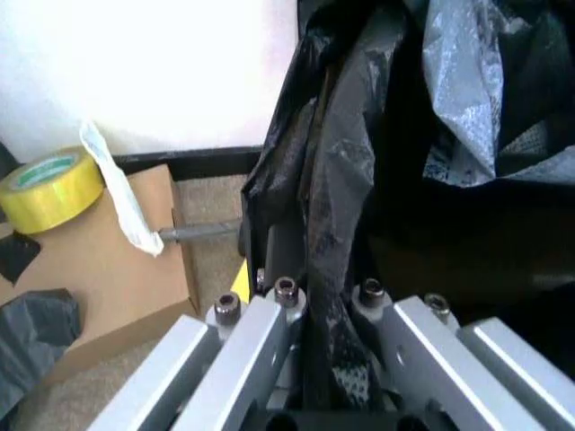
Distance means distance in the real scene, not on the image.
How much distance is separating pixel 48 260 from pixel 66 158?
120 mm

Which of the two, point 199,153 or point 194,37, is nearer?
point 194,37

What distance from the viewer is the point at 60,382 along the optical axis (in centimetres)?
38.7

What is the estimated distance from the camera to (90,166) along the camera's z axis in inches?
16.83

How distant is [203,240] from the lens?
488mm

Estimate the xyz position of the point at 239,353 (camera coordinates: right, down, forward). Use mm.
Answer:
(-11, 25, 71)

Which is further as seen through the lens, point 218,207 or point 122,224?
point 218,207

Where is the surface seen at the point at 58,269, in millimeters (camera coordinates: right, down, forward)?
(-309, 54, 395)

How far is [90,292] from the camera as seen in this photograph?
384 millimetres

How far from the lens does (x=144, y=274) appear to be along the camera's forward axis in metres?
0.397

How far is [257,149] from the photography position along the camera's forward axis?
51.0cm

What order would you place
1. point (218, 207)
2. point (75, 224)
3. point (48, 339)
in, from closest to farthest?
point (48, 339) → point (75, 224) → point (218, 207)

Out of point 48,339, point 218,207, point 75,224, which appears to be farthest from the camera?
point 218,207

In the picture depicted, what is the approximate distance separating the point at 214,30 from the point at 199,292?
28.0cm

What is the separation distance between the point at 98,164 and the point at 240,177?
22.7 centimetres

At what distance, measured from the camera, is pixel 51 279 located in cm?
38.9

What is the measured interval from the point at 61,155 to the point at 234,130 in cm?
27.0

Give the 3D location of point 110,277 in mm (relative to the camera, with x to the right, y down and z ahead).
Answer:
(-237, 61, 394)

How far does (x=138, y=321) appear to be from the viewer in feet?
1.230

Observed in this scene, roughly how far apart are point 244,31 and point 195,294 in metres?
0.282

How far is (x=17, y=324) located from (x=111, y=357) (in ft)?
0.359

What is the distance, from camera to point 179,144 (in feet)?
1.612

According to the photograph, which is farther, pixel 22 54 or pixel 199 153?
pixel 199 153
